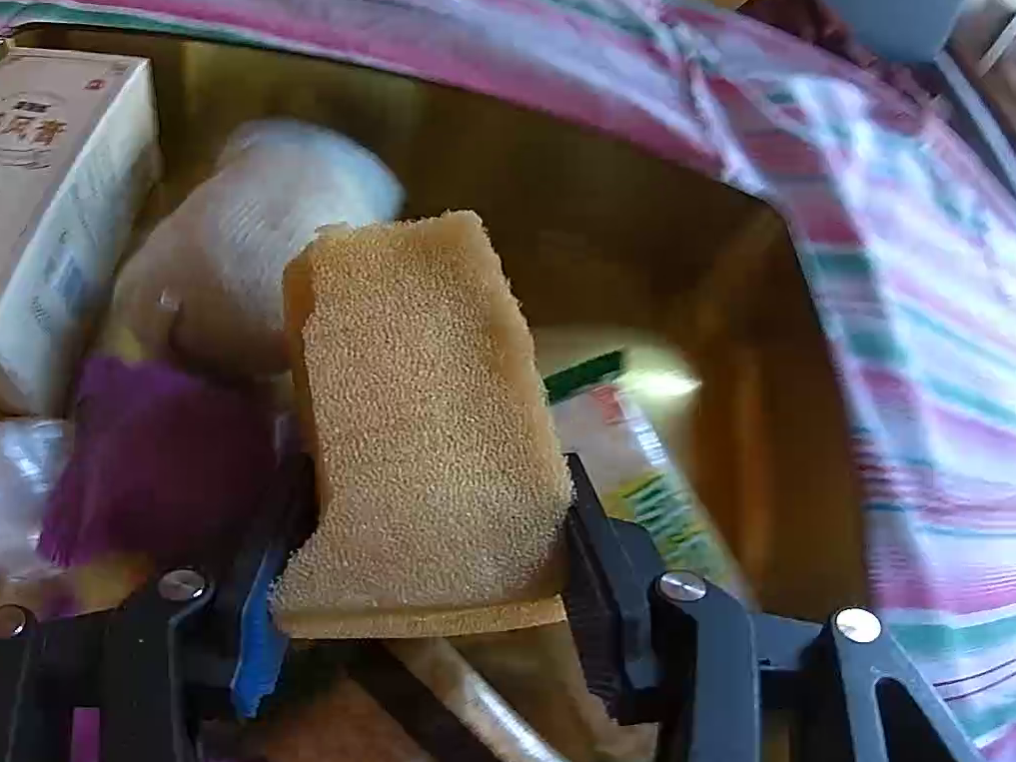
the yellow sponge near [445, 483] broader than 3.3 inches
Answer:
No.
